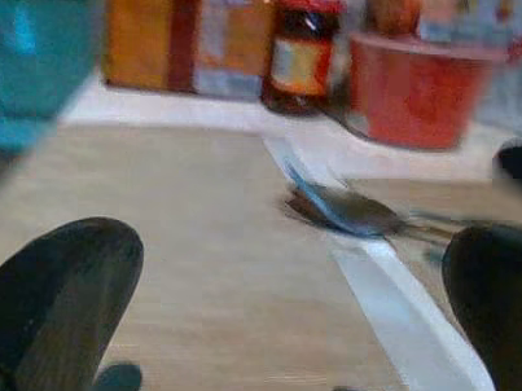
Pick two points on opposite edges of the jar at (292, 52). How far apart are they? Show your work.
Physical size: about 5.3 cm
Opposite edges: (272, 49), (329, 58)
Size in the image = sqrt((329 - 272)^2 + (58 - 49)^2) = 58 px
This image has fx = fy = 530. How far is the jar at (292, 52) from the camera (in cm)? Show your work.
Distance from the camera = focal length * physical size / size in the image = 530 * 5.3 / 58 = 48.4 cm
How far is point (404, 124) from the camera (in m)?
0.418
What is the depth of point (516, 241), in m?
0.086
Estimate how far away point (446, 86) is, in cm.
39.9
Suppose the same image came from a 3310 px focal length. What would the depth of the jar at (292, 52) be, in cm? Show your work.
Distance from the camera = focal length * physical size / size in the image = 3310 * 5.3 / 58 = 302.5 cm
